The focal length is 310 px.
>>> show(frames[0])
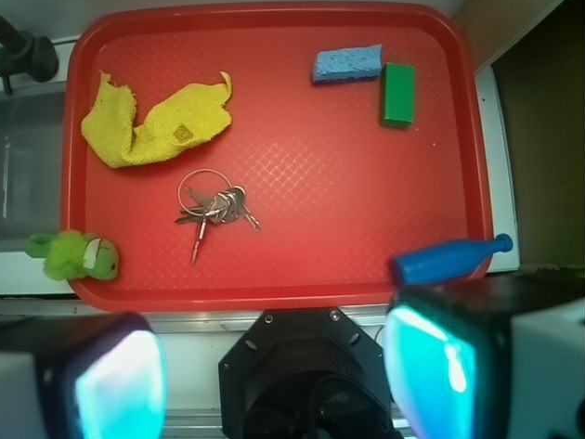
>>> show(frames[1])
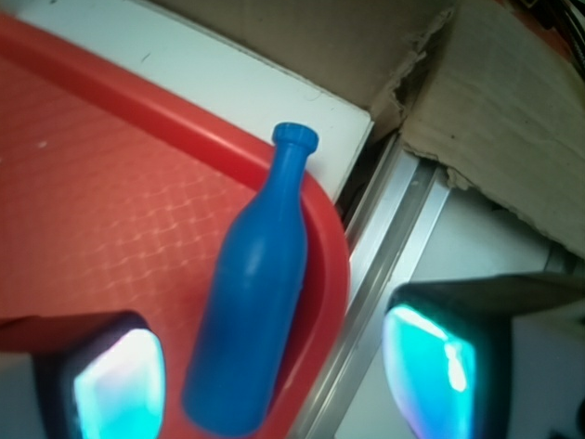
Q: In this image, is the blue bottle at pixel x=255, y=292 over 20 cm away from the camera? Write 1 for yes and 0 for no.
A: 0
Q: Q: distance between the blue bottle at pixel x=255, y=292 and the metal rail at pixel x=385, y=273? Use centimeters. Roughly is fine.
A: 6 cm
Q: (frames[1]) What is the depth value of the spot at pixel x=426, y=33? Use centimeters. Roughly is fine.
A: 11 cm
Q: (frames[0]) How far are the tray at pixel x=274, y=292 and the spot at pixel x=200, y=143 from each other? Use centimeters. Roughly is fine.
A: 16 cm
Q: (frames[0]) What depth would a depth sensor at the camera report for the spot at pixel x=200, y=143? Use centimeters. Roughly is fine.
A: 29 cm
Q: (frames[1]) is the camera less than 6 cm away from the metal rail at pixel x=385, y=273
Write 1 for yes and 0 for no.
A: 0
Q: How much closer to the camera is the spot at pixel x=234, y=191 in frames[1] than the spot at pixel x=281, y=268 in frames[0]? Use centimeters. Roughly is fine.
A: 16 cm
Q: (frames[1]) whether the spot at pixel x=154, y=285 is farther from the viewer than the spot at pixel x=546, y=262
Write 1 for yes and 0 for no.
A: 0
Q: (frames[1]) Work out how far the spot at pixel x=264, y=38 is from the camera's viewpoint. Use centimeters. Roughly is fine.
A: 14 cm
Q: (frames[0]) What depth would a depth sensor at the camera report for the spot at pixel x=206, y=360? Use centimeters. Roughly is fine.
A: 28 cm
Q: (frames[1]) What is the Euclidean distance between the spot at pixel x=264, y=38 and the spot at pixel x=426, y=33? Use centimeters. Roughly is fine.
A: 7 cm
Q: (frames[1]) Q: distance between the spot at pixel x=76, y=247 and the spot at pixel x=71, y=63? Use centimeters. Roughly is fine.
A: 8 cm
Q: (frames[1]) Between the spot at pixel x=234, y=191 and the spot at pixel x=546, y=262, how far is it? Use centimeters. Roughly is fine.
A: 18 cm
